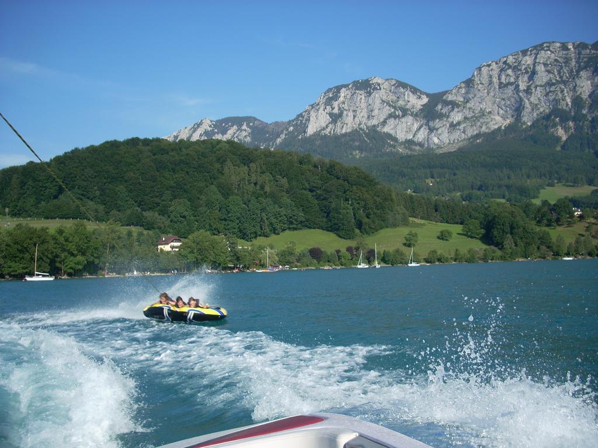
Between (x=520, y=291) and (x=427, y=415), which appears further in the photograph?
(x=520, y=291)

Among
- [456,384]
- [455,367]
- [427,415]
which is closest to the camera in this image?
[427,415]

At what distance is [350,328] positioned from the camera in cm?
2433

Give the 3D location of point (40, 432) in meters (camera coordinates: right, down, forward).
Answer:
(-5.50, 4.45, 10.62)

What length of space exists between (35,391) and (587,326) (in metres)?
21.6

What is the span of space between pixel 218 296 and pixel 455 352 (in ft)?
110

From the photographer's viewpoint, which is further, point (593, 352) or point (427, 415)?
point (593, 352)

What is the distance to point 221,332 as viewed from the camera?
24891 millimetres

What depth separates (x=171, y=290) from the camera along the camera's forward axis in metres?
52.0

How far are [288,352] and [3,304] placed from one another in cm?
3825

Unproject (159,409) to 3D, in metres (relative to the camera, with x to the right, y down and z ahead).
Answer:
(-3.46, 4.62, 12.39)

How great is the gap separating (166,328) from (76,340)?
16.9ft

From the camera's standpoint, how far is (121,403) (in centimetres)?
1234

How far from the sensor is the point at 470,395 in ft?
38.7

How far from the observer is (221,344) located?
21109 mm

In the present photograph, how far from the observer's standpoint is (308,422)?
5684mm

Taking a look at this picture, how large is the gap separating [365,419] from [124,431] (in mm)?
5188

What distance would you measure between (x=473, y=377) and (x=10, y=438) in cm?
1152

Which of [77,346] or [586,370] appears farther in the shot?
[77,346]

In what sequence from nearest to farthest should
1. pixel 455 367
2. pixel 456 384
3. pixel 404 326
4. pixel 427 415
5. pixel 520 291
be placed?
pixel 427 415 < pixel 456 384 < pixel 455 367 < pixel 404 326 < pixel 520 291

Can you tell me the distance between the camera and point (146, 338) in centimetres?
2400

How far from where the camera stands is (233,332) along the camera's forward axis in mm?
25062

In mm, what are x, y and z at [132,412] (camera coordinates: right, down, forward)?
(-4003, 4535, 11969)
